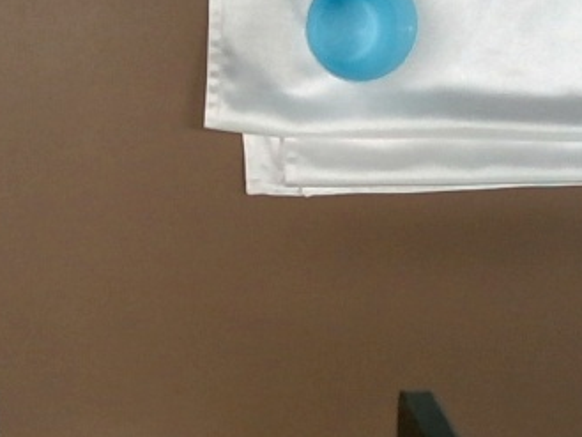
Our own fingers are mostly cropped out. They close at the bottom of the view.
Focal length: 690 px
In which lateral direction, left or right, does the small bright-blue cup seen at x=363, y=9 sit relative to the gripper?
Right.

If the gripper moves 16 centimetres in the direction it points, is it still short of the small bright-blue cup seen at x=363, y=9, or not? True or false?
True.

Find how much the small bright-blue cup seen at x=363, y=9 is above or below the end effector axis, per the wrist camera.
Up by 15 centimetres.

